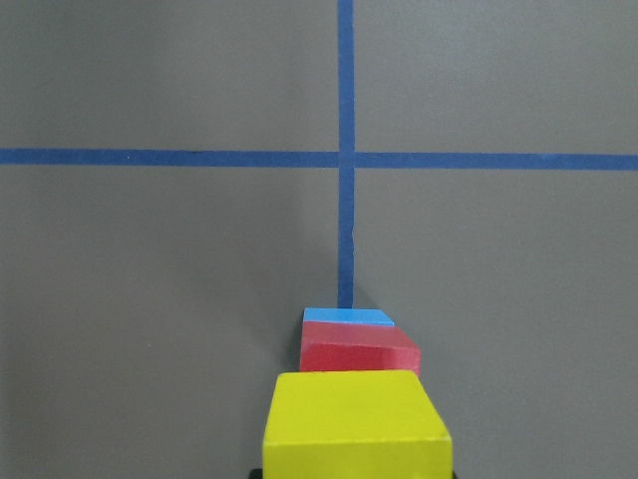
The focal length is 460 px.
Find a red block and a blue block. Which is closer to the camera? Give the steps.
Red block: at (333, 346), depth ≈ 19.3 cm
Blue block: at (324, 314), depth ≈ 26.6 cm
Depths: 19.3 < 26.6
Closer to the camera: red block
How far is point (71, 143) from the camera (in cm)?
28.8
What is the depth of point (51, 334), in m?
0.289
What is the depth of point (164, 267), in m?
0.289
